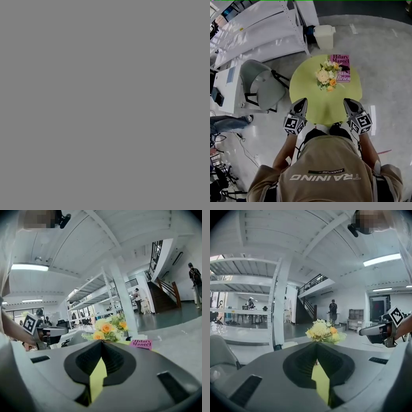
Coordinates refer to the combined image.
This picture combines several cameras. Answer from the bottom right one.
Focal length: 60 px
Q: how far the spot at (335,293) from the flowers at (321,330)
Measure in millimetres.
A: 4530 millimetres
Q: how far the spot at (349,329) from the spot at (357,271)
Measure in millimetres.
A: 3305 millimetres
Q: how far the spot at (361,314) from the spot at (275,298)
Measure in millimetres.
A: 3844 millimetres
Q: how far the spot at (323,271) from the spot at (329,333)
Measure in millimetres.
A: 2542 millimetres
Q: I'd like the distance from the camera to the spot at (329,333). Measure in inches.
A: 9.0 inches
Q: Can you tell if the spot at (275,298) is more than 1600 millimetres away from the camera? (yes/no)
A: No
